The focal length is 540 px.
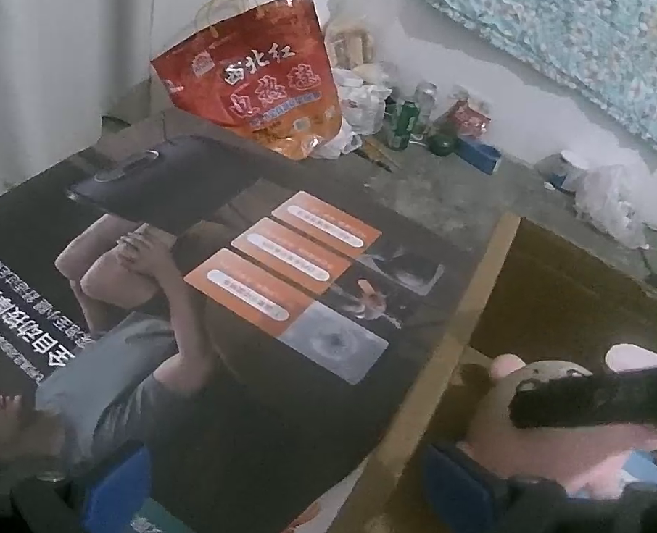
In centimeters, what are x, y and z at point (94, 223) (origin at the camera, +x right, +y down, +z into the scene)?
(-22.7, -4.6, 49.7)

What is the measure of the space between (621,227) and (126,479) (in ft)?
5.50

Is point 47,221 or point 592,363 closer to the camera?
point 592,363

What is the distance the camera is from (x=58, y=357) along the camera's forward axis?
0.38 m

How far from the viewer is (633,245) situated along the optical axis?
1.49 meters

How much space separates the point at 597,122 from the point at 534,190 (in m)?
0.32

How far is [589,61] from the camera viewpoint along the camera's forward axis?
1434 mm

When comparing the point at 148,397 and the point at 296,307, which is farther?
the point at 296,307

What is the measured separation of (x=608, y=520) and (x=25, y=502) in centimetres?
10.0

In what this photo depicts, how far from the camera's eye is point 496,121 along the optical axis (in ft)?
5.53

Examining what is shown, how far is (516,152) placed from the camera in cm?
171.1

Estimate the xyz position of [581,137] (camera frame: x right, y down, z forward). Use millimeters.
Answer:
(815, -430, 1581)

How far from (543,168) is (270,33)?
99.3cm

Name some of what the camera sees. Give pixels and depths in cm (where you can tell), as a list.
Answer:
- printed poster board (210,293): 45.6 cm
- box (478,300)
- red-orange plastic bag (261,83): 125.8 cm

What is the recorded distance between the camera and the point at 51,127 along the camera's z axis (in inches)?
40.78

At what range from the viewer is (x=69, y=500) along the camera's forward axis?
3.30 inches

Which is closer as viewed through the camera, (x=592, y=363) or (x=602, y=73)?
(x=592, y=363)

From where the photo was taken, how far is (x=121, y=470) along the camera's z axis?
10.3 centimetres
